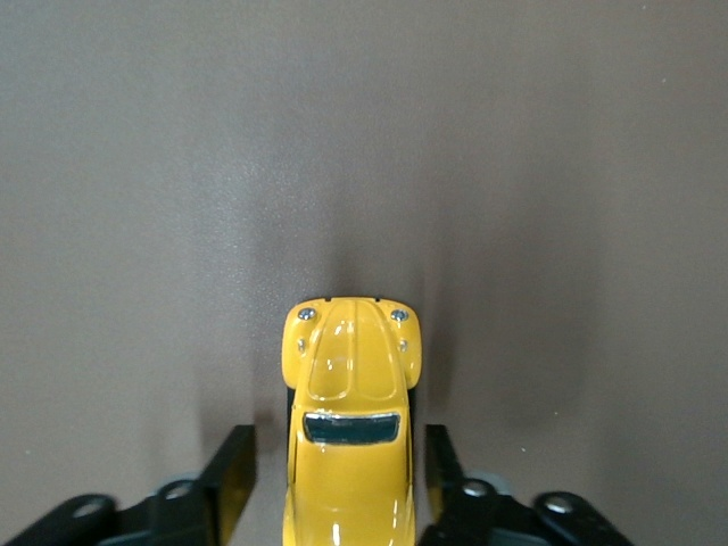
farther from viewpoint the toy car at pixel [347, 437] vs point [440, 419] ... point [440, 419]
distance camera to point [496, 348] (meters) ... 0.165
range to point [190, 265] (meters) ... 0.159
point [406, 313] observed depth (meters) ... 0.145
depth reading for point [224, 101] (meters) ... 0.157
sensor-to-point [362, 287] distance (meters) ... 0.162
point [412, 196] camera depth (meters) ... 0.161
